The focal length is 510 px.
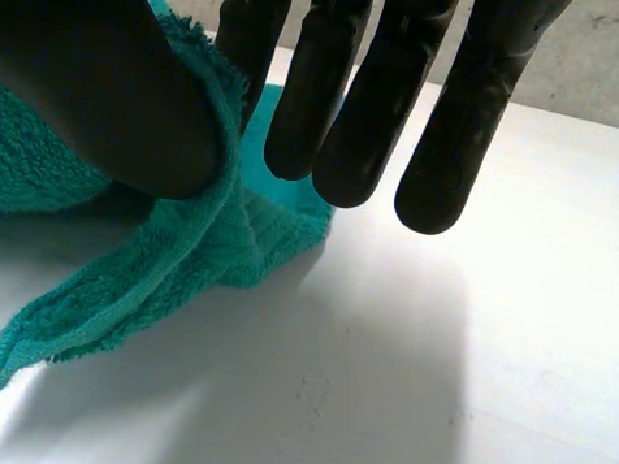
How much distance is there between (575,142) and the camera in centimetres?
50.7

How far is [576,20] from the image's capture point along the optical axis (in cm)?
58.2

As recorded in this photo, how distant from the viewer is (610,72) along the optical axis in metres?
0.595

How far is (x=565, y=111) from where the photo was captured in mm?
626

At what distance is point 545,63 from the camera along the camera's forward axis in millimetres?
609

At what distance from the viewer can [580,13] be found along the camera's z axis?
57.8 cm
